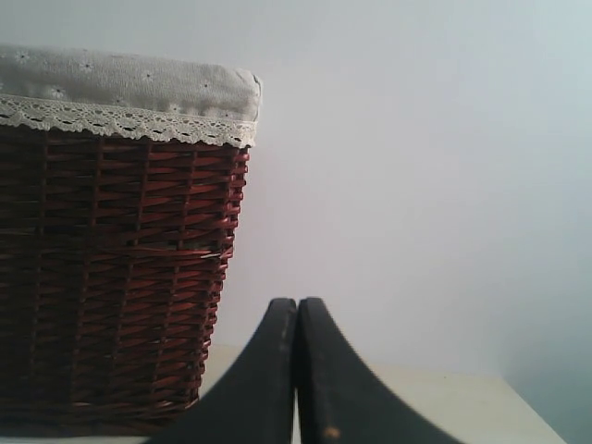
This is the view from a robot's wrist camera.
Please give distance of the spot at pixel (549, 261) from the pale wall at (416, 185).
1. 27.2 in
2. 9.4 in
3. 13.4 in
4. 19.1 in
2. 9.4 in
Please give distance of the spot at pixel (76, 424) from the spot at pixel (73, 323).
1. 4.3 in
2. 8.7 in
1. 4.3 in
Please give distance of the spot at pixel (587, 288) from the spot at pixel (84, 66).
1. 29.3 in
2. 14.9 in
1. 29.3 in
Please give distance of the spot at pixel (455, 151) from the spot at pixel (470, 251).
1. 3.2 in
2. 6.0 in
2. 6.0 in
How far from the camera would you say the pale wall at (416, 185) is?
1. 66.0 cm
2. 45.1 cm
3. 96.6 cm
1. 66.0 cm
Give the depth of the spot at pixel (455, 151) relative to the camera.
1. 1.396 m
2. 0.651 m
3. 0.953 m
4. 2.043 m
2. 0.651 m
